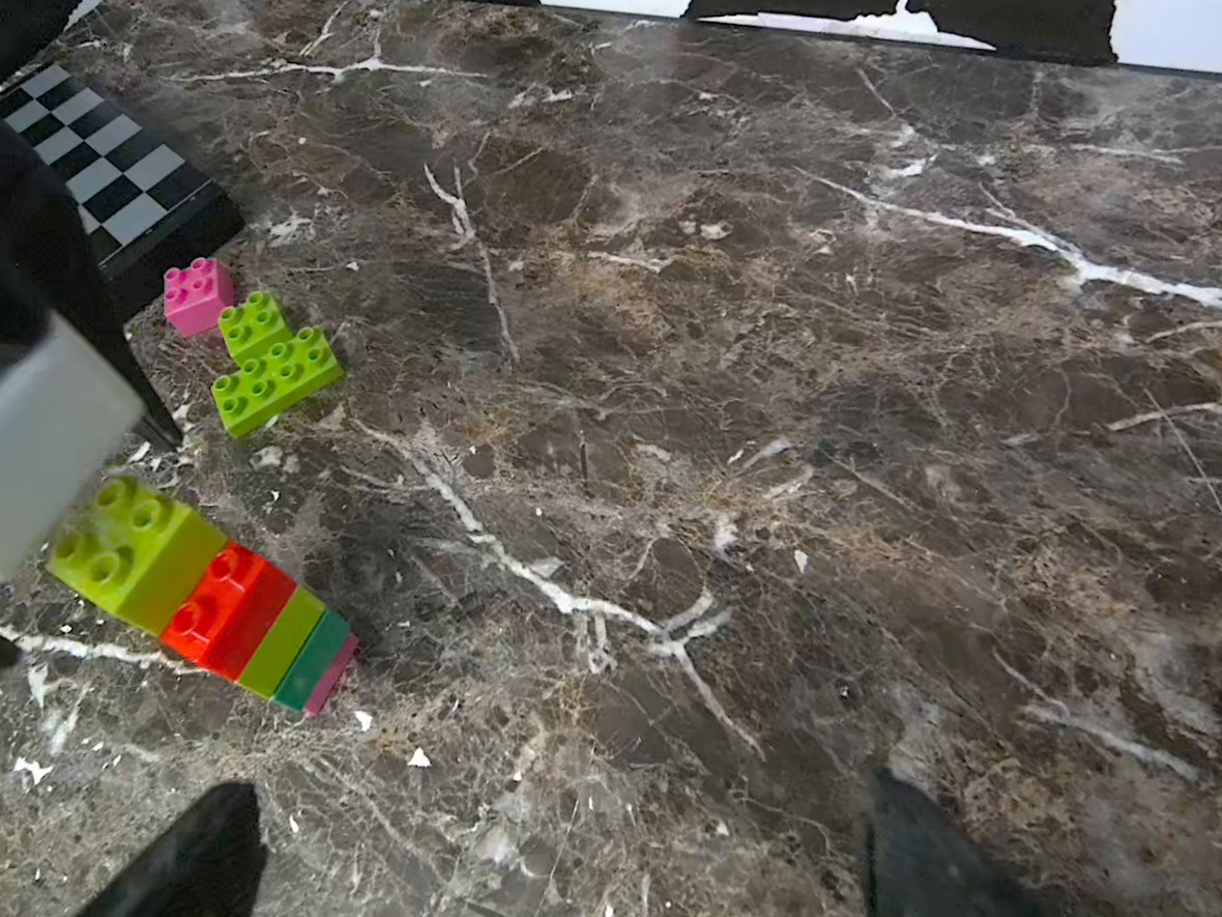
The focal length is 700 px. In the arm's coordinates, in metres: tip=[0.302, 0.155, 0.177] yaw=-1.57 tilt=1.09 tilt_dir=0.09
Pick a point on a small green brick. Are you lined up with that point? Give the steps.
Small green brick: pixel (275, 378)
Going straight down, the gripper lands at: (641, 893)
Gap right in the picture ≈ -0.177 m
Gap up in the picture ≈ 0.210 m
Picture right, in the arm's axes = (cos(yaw), sin(yaw)) = (cos(-1.57), sin(-1.57)) = (0.001, -1.000)
Picture up, in the arm's axes = (-sin(yaw), cos(yaw)) = (1.000, 0.001)
Move = gap right · picture right + gap up · picture up = -0.177 · (0.001, -1.000) + 0.210 · (1.000, 0.001) = (0.210, 0.177) m
Goal = tip + move = (0.302, 0.155) + (0.210, 0.177) = (0.512, 0.332) m
Length of the move = √(0.210² + 0.177²) = 0.275 m
Lined up (within 0.02 m)? 0.275 ≥ 0.02, so no
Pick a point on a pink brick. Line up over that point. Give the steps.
Pink brick: pixel (200, 292)
Going straight down, the gripper lands at: (641, 893)
Gap right in the picture ≈ -0.230 m
Gap up in the picture ≈ 0.263 m
Picture right, in the arm's axes = (cos(yaw), sin(yaw)) = (cos(-1.57), sin(-1.57)) = (0.001, -1.000)
Picture up, in the arm's axes = (-sin(yaw), cos(yaw)) = (1.000, 0.001)
Move = gap right · picture right + gap up · picture up = -0.230 · (0.001, -1.000) + 0.263 · (1.000, 0.001) = (0.263, 0.230) m
Goal = tip + move = (0.302, 0.155) + (0.263, 0.230) = (0.565, 0.385) m
Length of the move = √(0.263² + 0.230²) = 0.349 m
Lined up already (within 0.02 m)? 0.349 ≥ 0.02, so no
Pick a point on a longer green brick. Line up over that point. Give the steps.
Longer green brick: pixel (303, 611)
Going straight down, the gripper lands at: (641, 893)
Gap right in the picture ≈ -0.102 m
Gap up in the picture ≈ 0.068 m
Picture right, in the arm's axes = (cos(yaw), sin(yaw)) = (cos(-1.57), sin(-1.57)) = (0.001, -1.000)
Picture up, in the arm's axes = (-sin(yaw), cos(yaw)) = (1.000, 0.001)
Move = gap right · picture right + gap up · picture up = -0.102 · (0.001, -1.000) + 0.068 · (1.000, 0.001) = (0.068, 0.102) m
Goal = tip + move = (0.302, 0.155) + (0.068, 0.102) = (0.370, 0.257) m
Length of the move = √(0.068² + 0.102²) = 0.123 m
Lined up already (within 0.02 m)? 0.123 ≥ 0.02, so no
